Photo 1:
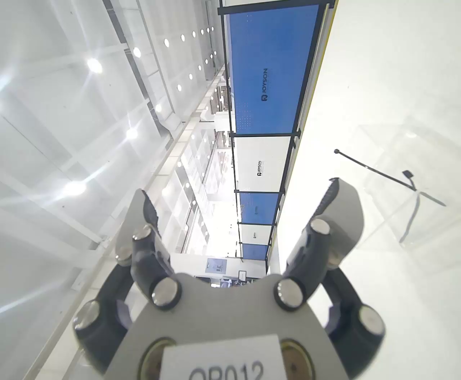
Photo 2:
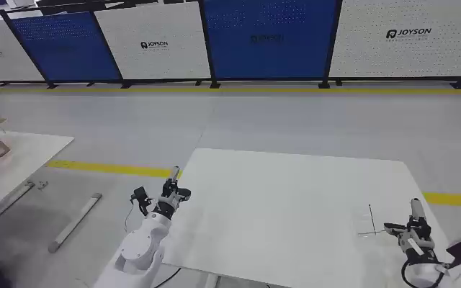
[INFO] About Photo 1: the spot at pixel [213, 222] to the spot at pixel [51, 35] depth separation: 13.6 feet
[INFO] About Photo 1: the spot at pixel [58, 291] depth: 13.2 feet
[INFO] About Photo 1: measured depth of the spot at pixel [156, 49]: 17.9 feet
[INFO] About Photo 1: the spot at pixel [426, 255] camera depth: 0.5 feet
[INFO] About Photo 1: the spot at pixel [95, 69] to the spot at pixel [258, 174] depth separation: 1.8 feet
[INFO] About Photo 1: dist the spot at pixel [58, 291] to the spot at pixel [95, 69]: 18.4 feet
